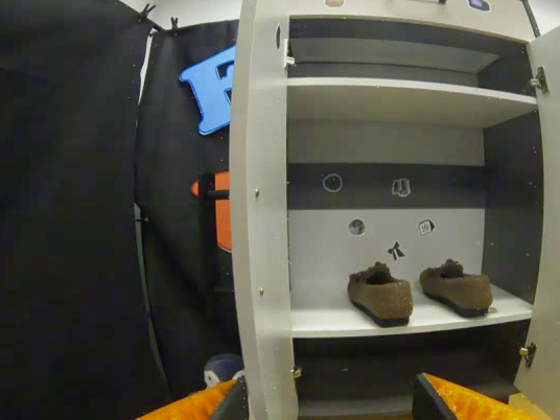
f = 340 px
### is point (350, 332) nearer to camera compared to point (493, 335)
yes

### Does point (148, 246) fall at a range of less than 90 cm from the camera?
no

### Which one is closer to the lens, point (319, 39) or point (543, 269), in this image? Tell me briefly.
Point (543, 269), by the look of it.

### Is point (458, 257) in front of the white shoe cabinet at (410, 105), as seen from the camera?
no

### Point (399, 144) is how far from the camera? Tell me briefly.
I'd say 78.4 cm.

